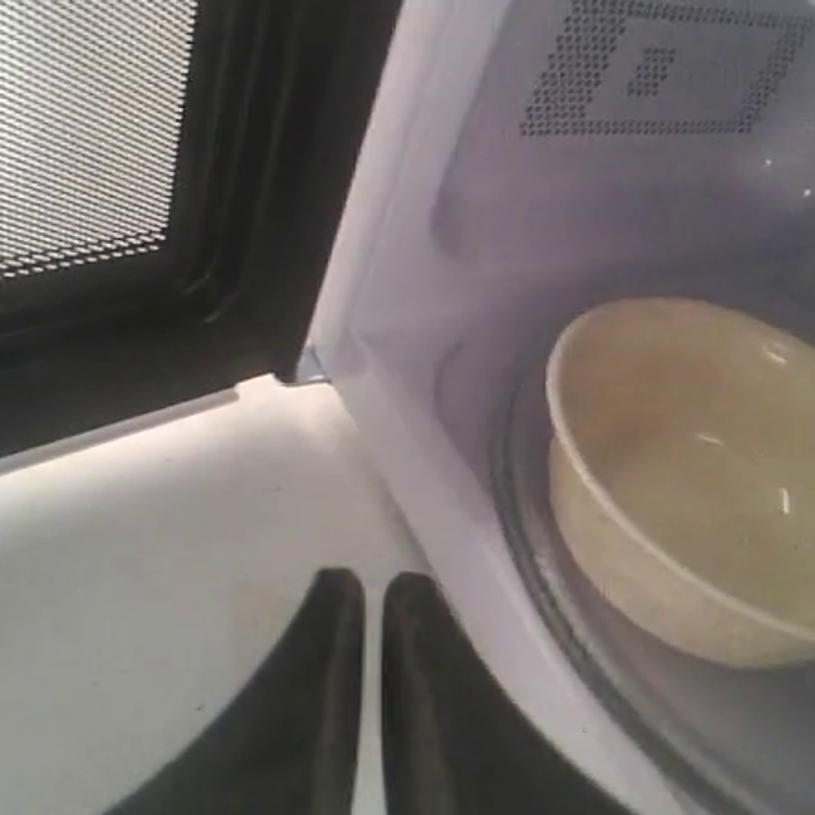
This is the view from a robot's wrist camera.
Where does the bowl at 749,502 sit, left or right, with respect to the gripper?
right

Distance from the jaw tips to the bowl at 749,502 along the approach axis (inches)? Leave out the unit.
6.6

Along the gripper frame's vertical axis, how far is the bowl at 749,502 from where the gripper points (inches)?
down by 2.5

